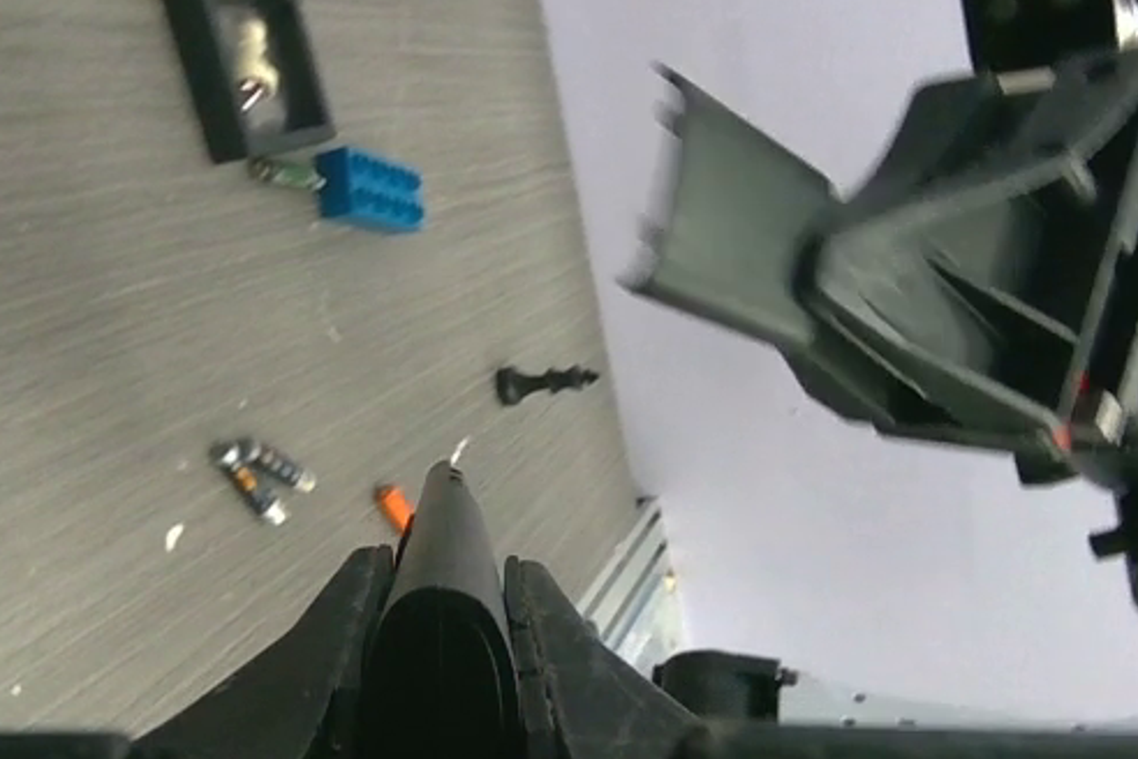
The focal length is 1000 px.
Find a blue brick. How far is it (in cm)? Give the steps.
Location: (368, 200)
Edges: (370, 153), (370, 230)
Size in pixels = 230 - 153 = 77 px
Physical size ~ 3.6 cm
Distance = focal length * physical size / size in pixels = 1000 * 3.6 / 77 = 46.8 cm
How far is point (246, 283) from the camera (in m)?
0.422
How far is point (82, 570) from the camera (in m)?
0.332
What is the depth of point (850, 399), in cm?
25.2
